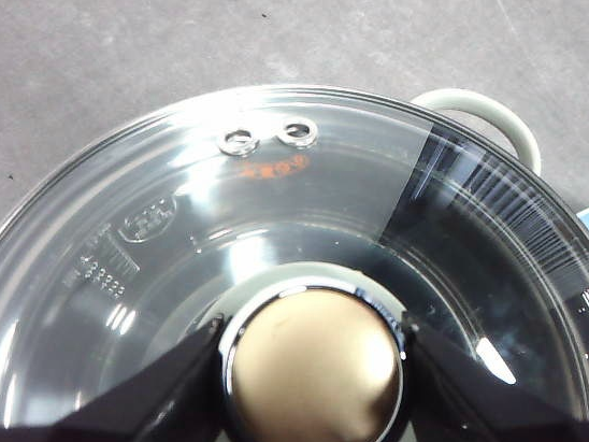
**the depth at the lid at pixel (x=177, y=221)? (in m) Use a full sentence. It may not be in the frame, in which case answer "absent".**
The distance between the lens and the lid at pixel (x=177, y=221) is 0.206 m.

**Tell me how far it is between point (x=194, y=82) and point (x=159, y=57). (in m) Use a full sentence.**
Measured in 3D, the distance from point (x=194, y=82) to point (x=159, y=57) is 0.036 m.

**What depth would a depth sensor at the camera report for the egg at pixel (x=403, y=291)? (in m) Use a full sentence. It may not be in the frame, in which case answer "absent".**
absent

